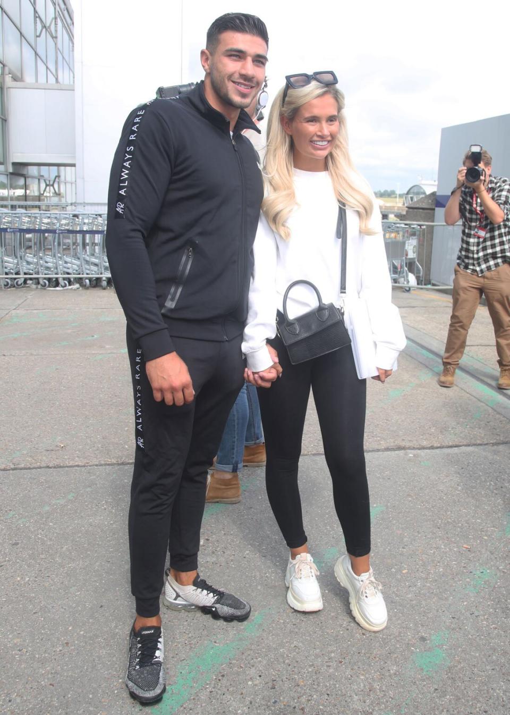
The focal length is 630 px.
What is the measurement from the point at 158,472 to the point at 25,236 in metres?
9.59

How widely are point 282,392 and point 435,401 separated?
3.07m

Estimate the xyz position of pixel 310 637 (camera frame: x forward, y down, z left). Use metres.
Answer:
(2.40, 1.07, -0.21)

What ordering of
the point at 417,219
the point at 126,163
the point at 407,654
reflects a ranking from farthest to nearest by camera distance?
the point at 417,219
the point at 407,654
the point at 126,163

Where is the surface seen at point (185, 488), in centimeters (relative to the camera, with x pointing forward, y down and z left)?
(242, 51, 27)

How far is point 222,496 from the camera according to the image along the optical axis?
3.47 m

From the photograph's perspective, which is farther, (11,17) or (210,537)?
(11,17)

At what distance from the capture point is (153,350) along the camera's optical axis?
6.46ft

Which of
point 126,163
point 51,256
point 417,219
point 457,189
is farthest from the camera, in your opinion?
point 417,219

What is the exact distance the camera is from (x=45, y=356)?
6.28m

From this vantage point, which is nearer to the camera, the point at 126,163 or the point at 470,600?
the point at 126,163

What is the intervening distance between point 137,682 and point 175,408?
93 centimetres

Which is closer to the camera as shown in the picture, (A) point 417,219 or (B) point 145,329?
(B) point 145,329

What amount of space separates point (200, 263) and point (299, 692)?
149cm

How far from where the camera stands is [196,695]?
2117mm

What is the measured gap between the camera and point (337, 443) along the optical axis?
238cm

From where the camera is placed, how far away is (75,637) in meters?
2.38

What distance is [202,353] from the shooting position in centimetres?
213

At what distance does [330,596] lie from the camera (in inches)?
105

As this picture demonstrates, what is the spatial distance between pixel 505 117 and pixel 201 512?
11066mm

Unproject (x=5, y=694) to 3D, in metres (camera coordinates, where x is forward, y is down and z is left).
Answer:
(2.09, 1.12, 0.84)

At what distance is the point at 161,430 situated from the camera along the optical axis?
2.14m

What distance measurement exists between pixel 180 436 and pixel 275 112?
4.23ft
